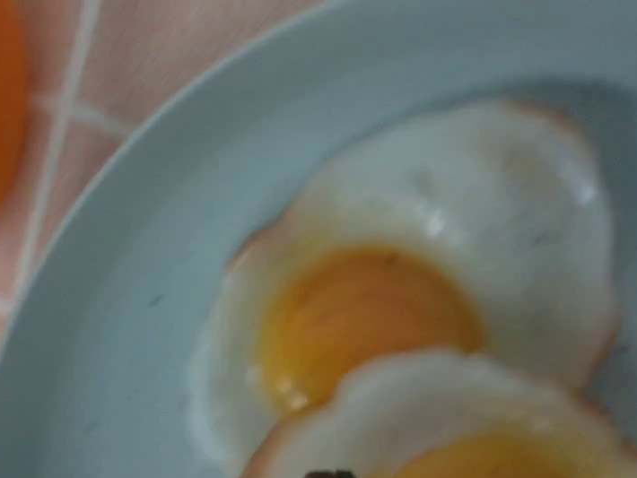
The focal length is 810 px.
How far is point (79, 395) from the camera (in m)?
0.158
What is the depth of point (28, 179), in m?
0.166
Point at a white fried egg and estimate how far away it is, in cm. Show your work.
Pixel: (433, 247)
Opposite edges: (203, 329), (611, 222)
Span in pixels = √((611 − 203)² + (329 − 222)²) = 422 px
Actual span ≈ 7.5 cm
Depth = focal length × actual span / span in pixels = 810 × 7.5 / 422 = 14.4 cm
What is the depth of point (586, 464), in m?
0.123
